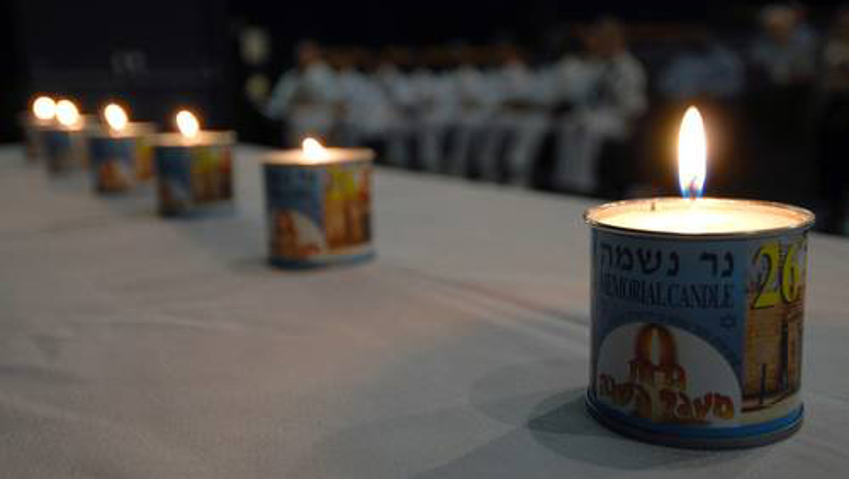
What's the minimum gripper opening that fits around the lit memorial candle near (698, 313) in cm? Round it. 5
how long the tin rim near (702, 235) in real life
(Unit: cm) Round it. 6
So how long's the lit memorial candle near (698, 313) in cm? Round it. 9
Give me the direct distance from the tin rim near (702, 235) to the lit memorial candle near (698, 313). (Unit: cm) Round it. 2
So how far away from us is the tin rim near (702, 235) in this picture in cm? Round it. 31
